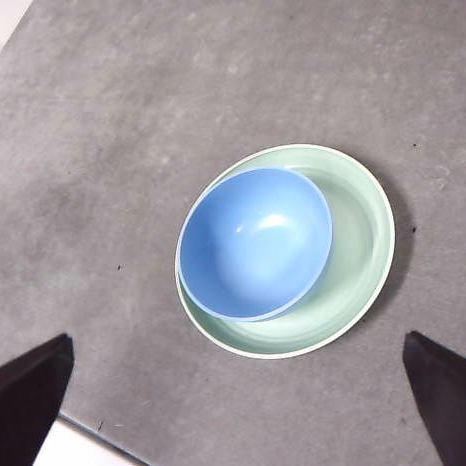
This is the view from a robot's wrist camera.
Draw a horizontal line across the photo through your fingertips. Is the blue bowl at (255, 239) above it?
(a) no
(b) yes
(b) yes
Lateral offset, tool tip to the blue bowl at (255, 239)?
0.6 inches right
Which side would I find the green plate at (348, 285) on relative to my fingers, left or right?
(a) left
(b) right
(b) right
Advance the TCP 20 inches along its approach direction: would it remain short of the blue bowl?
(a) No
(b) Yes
(a) No
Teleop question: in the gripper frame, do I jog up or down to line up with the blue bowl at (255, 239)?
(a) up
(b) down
(b) down
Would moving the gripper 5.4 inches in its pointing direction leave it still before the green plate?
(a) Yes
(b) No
(a) Yes
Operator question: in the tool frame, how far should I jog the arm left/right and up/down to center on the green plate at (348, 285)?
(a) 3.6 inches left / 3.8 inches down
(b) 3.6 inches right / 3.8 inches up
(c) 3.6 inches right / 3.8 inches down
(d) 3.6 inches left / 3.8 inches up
(c) 3.6 inches right / 3.8 inches down
